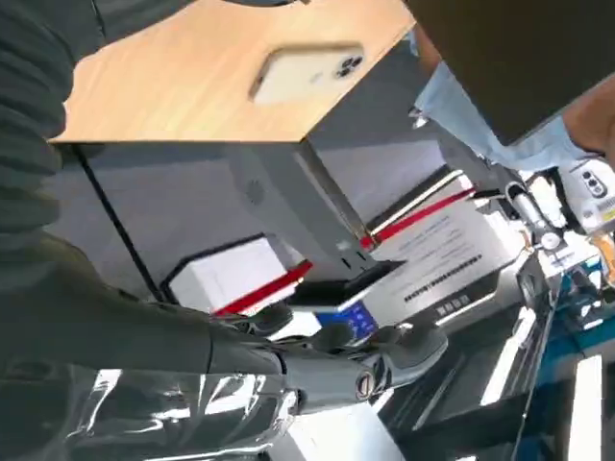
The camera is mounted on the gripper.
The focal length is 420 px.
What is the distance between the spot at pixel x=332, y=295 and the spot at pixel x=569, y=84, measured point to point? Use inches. Around 49.7 inches, point to point.
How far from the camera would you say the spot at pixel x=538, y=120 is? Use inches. Its depth is about 9.2 inches.
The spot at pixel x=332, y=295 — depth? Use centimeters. It's about 144.8 centimeters away.
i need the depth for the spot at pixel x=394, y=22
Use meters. About 0.542 meters.
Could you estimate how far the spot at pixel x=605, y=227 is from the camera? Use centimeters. 171.6 centimeters from the camera.
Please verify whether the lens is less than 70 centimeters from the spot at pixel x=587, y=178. no
